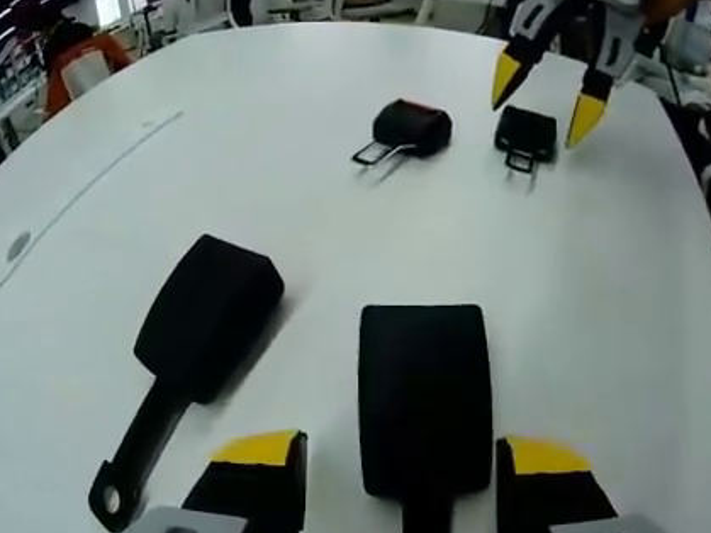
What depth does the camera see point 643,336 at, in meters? 0.145 m
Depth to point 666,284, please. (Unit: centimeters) 16.4 cm
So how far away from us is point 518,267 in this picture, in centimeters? 18.5 cm
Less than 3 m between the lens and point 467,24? Yes
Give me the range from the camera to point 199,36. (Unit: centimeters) 75.0 cm
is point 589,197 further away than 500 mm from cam No
